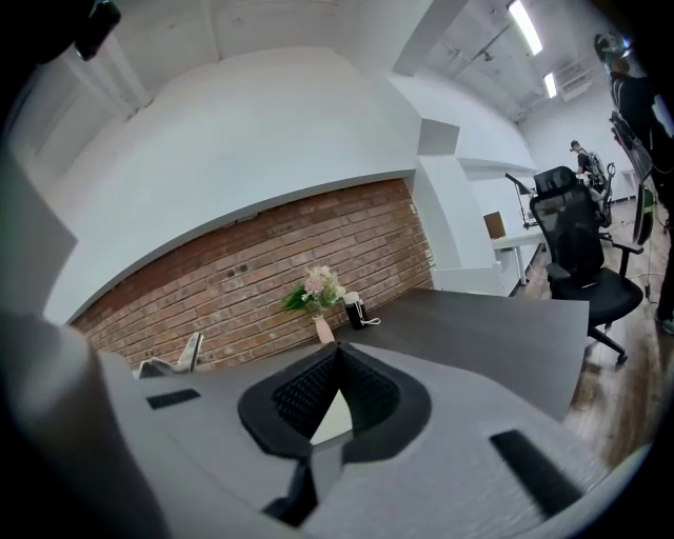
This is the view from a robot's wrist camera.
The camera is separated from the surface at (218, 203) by 578 mm.
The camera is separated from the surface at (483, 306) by 421 mm.
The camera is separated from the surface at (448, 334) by 398 mm.
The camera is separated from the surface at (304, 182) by 667 mm.
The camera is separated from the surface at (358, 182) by 798 mm.
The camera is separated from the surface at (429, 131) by 671 mm.
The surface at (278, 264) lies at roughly 753 mm from the camera.
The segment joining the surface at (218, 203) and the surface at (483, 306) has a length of 1113 mm.
